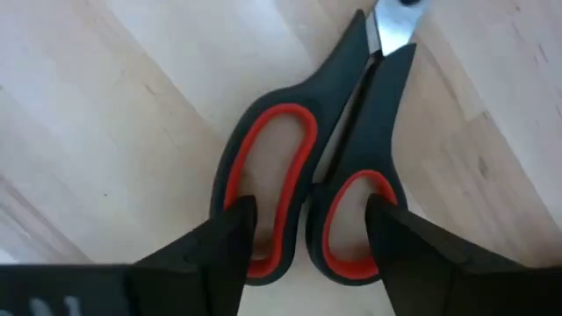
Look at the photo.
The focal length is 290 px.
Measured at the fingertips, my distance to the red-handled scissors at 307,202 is 0.008 meters.
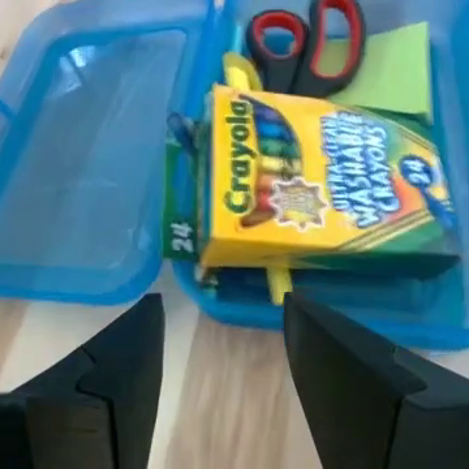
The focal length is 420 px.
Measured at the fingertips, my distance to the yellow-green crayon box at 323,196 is 0.083 meters.
